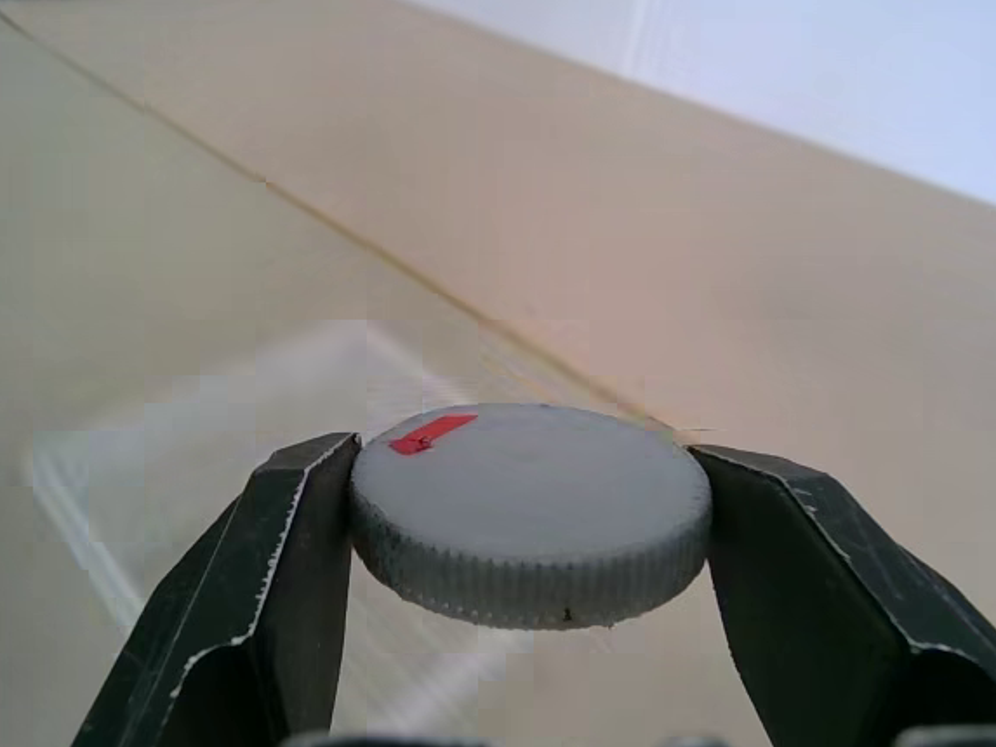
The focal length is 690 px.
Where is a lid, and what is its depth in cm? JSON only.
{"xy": [531, 508], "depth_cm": 8.5}
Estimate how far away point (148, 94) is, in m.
0.450
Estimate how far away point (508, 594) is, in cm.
7.4
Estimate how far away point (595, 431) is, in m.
0.107
